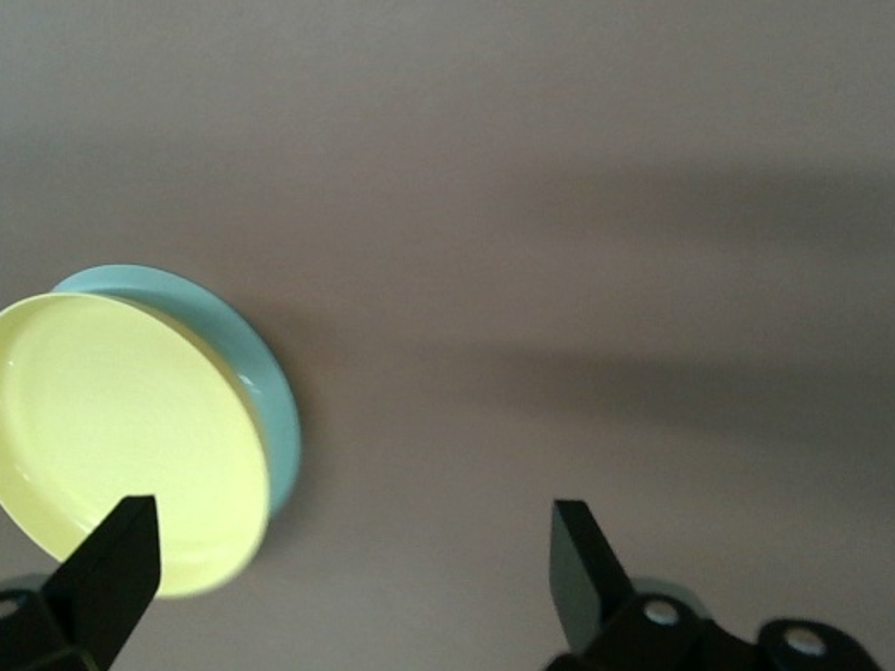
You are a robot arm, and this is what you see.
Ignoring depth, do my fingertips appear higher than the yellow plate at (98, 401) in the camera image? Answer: No.
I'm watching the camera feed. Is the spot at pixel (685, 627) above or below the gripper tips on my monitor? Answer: In the picture, the spot at pixel (685, 627) is below the gripper tips.
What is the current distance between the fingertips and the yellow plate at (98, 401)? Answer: The gap is 25.4 centimetres.
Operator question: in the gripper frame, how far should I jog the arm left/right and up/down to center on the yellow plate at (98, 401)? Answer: The gripper should go 15.6 centimetres to the left and 3.3 centimetres down.
